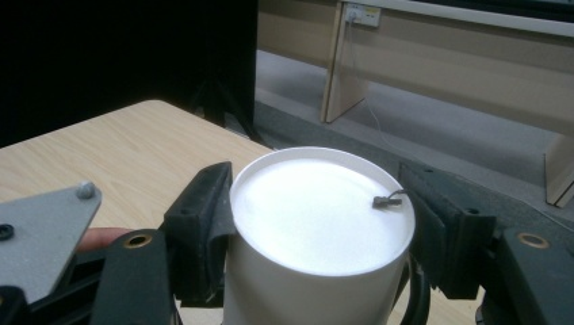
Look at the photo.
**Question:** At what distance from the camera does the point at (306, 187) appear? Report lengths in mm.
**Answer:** Roughly 94 millimetres

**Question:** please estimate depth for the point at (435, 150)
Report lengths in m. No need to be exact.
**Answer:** Roughly 1.62 metres

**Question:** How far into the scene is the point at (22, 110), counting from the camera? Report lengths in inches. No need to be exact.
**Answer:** Roughly 29 inches

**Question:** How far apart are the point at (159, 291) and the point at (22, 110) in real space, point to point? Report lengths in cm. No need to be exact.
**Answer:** Roughly 95 centimetres

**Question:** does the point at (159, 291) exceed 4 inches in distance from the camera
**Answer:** No

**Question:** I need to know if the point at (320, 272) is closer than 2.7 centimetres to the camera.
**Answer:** No

